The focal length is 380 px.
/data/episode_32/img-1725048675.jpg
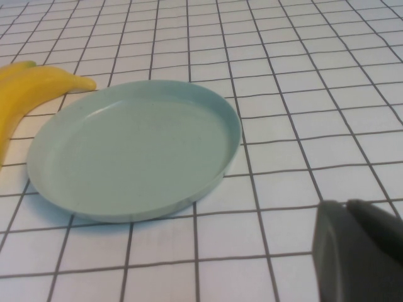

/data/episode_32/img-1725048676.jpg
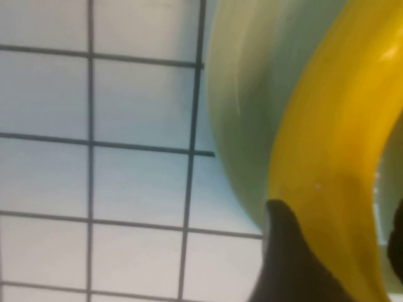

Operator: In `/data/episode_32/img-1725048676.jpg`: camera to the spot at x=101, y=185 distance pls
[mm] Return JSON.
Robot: {"result_mm": 190}
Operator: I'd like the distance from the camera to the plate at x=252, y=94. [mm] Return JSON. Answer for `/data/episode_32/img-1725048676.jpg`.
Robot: {"result_mm": 169}
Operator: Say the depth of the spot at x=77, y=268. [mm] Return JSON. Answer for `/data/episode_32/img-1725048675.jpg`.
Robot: {"result_mm": 272}
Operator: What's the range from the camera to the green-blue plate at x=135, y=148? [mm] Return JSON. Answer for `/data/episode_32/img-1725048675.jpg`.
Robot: {"result_mm": 360}
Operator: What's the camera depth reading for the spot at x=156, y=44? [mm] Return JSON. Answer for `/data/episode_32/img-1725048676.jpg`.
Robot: {"result_mm": 171}
